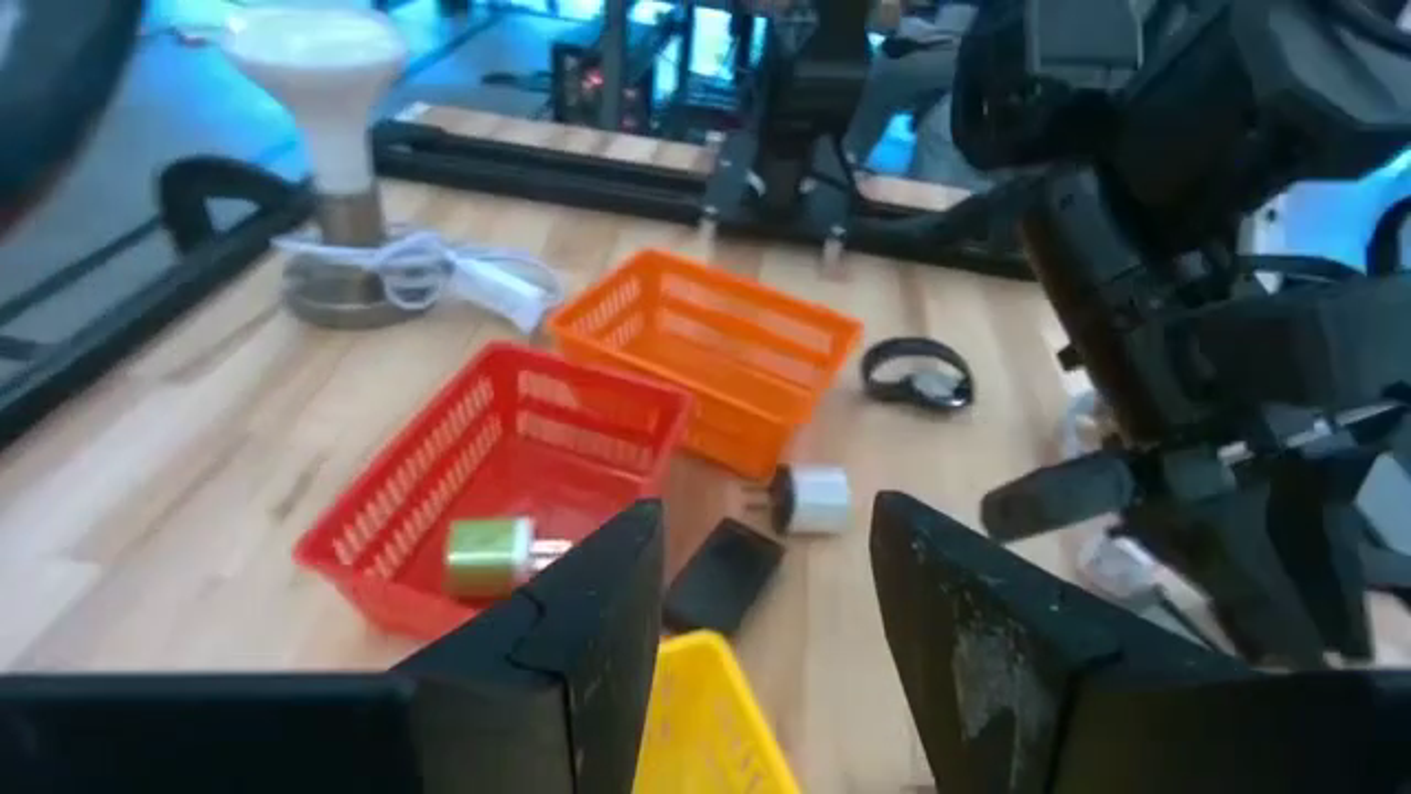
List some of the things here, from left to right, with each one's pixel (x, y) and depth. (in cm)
- white desk lamp: [327, 67]; 36.1 cm
- white cable: [415, 267]; 45.2 cm
- red plastic bin: [561, 444]; 39.0 cm
- yellow plastic bin: [706, 731]; 24.8 cm
- orange plastic bin: [757, 360]; 46.2 cm
- white power adapter: [803, 499]; 35.1 cm
- black wristwatch: [933, 391]; 46.1 cm

